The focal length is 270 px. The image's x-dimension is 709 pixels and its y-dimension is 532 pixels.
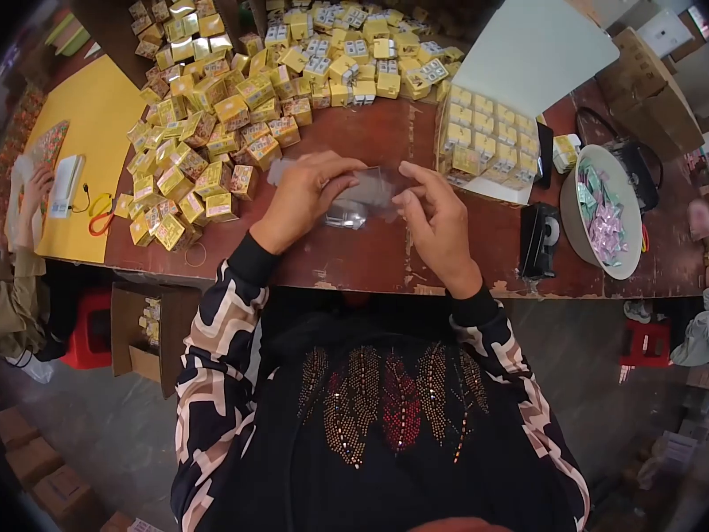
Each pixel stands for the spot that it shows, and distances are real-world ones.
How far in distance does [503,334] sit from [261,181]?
18.77 inches

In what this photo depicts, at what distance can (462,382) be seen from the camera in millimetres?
244

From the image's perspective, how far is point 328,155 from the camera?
1.012ft

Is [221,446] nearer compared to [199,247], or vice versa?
[221,446]

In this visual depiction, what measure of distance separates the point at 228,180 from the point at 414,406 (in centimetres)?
41.8

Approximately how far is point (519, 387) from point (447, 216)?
25.1cm

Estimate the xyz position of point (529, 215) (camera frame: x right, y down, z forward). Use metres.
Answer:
(0.358, -0.104, 0.467)

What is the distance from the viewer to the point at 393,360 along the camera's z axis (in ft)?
0.931

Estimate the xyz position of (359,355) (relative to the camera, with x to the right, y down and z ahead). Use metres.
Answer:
(0.005, 0.100, 0.292)

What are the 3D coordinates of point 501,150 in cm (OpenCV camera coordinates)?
(26.5, -21.1, 41.2)

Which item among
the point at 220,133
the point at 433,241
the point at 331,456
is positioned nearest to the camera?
the point at 331,456

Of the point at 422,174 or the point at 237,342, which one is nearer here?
the point at 422,174

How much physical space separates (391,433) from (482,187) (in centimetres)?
47.2

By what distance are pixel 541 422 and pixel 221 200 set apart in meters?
0.552

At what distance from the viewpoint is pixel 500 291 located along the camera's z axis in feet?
1.587

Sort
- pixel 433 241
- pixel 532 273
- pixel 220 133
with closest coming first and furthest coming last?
1. pixel 433 241
2. pixel 220 133
3. pixel 532 273

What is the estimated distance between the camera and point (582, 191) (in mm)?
461

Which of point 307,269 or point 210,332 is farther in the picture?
point 307,269

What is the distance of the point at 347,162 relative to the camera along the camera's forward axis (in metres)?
0.312

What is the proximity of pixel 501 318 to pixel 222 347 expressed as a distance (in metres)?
0.384

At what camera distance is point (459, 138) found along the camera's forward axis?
40.8 centimetres

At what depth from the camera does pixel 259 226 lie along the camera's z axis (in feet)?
1.045

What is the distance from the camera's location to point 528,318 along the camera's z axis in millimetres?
1208
